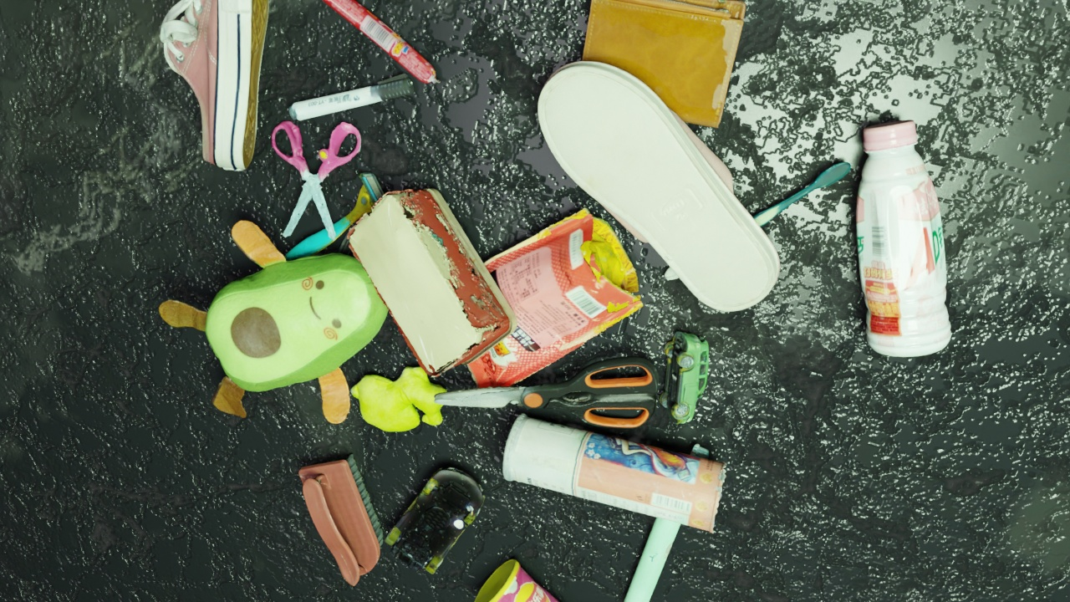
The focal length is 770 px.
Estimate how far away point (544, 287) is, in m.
0.720
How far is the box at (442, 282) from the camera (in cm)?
72.9
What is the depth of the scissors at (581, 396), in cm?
77.0
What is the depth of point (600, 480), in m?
0.738
